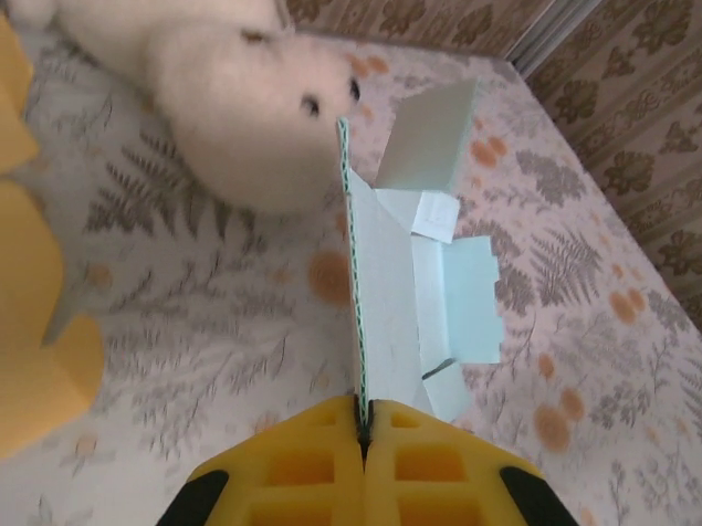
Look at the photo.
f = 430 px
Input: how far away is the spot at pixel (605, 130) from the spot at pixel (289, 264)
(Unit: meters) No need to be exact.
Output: 0.59
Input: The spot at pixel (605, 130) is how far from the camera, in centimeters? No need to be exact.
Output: 65
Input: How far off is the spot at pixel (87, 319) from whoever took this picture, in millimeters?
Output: 201
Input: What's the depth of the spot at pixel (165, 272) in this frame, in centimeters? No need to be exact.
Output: 27
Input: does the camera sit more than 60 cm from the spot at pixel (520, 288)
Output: no
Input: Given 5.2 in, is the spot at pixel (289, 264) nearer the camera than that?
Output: no
